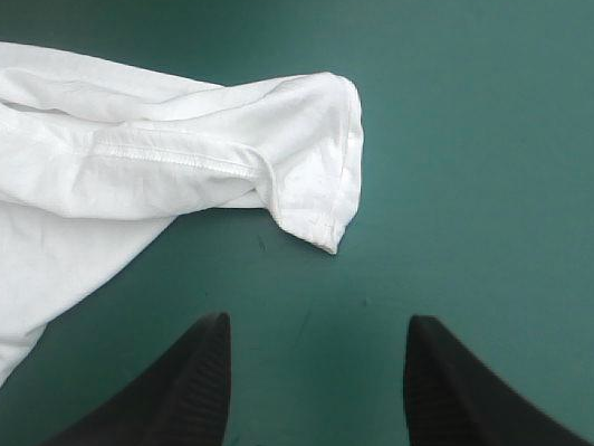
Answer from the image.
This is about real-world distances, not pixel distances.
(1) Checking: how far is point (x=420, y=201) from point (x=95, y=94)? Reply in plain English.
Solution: I get 21.6 centimetres.
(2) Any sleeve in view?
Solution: Yes
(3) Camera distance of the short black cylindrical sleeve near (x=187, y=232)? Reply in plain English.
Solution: I can't answer that: there isn't a short black cylindrical sleeve in the photo.
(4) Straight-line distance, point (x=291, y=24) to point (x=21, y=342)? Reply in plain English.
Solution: approx 27.1 centimetres
